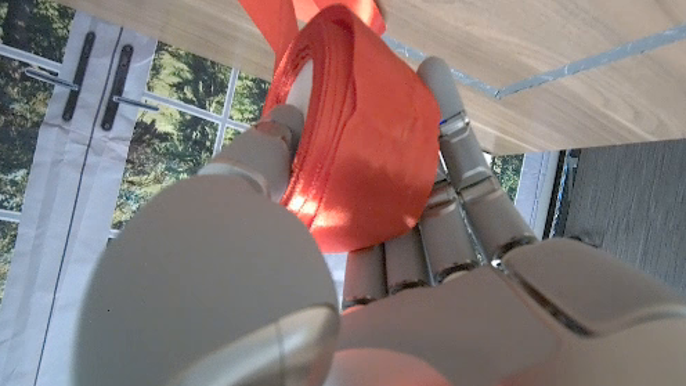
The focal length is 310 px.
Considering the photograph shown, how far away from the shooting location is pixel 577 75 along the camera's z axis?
30.4cm

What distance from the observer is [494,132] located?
20.32 inches

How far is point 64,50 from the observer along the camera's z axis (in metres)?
0.471

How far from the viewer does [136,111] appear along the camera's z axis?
49.5 centimetres

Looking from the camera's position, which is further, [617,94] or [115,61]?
[115,61]

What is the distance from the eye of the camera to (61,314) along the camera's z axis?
0.461 meters

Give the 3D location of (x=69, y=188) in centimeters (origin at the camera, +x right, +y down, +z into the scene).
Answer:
(-38.6, -0.4, 46.4)

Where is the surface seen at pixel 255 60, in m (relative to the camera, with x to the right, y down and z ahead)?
(-0.130, -0.183, 0.484)

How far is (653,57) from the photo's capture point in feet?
0.824

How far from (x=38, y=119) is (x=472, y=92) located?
0.592m

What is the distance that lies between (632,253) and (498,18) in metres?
1.655

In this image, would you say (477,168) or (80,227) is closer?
(477,168)

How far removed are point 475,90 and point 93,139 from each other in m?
0.539

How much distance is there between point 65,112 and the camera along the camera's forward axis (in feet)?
1.528

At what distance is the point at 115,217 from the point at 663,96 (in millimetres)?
699

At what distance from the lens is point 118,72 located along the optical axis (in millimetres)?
490

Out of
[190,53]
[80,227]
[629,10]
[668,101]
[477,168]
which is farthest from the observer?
[190,53]

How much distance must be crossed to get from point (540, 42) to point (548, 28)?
0.065 feet

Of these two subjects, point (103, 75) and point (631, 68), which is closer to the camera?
point (631, 68)

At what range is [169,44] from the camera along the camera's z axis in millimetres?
515

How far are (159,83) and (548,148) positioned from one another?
650mm

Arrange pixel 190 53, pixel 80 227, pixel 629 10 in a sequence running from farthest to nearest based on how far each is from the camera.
pixel 190 53, pixel 80 227, pixel 629 10

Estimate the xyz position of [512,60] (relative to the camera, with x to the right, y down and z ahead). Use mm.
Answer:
(173, -123, 309)
